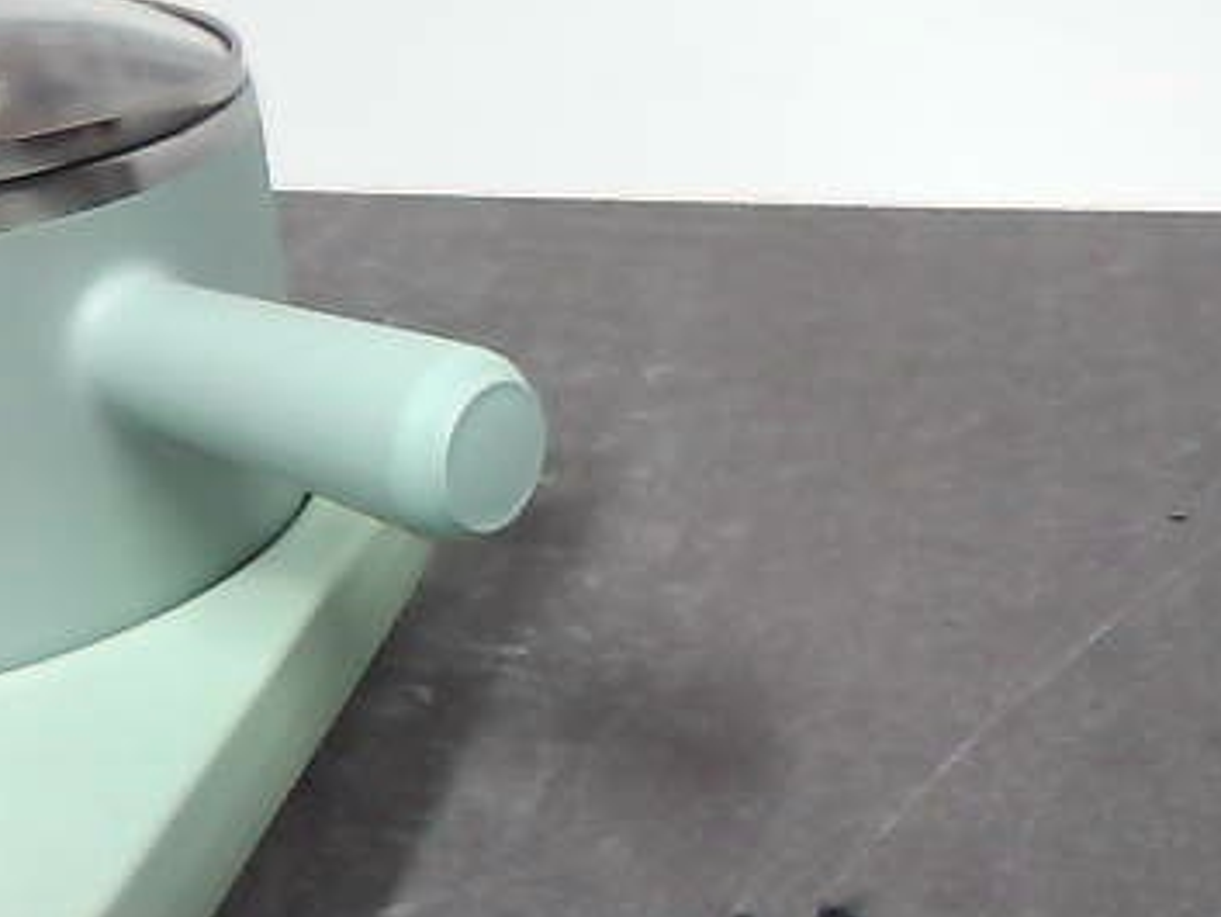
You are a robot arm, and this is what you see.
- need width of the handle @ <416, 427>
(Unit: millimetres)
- 27 mm
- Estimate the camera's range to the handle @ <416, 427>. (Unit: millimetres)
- 240 mm
